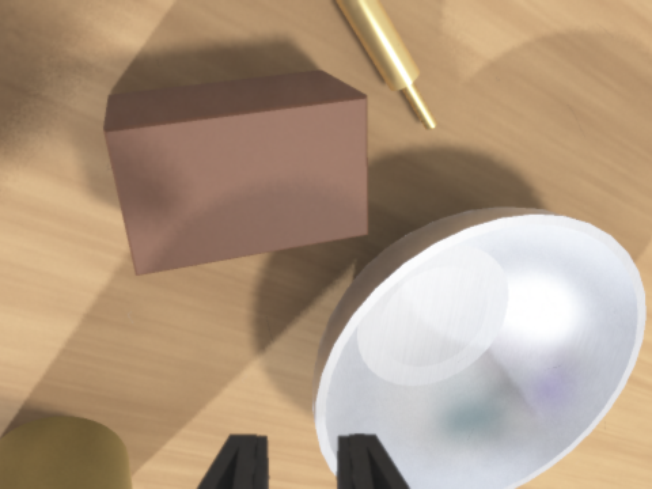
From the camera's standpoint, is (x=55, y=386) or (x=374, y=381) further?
(x=374, y=381)

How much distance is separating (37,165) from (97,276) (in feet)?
0.124

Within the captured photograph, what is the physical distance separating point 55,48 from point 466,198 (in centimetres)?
13.5

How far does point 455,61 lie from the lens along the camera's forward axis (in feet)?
0.583

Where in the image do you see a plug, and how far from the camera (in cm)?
(387, 52), 16.0 cm

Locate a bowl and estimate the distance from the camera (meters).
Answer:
(481,347), 0.228 meters

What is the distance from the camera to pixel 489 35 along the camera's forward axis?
0.582 ft

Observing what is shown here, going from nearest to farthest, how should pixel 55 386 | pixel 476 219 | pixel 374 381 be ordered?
pixel 476 219
pixel 55 386
pixel 374 381

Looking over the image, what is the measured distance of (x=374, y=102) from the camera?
0.575 ft

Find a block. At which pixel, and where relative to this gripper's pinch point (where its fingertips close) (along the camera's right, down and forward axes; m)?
[238,167], offset (-0.017, -0.049, 0.047)

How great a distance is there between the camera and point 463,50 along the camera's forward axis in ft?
0.581

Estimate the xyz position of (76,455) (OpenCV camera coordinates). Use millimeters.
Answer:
(-78, 66, 175)

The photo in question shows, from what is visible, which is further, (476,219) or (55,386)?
(55,386)

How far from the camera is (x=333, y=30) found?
16.2 centimetres

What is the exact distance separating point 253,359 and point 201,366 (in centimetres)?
1.8

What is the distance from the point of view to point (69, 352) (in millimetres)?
180

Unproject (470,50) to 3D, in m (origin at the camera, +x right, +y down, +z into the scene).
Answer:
(0.044, -0.059, 0.178)

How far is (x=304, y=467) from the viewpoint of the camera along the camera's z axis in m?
0.235

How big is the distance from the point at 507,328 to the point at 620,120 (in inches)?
3.33

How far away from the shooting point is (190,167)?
129 mm
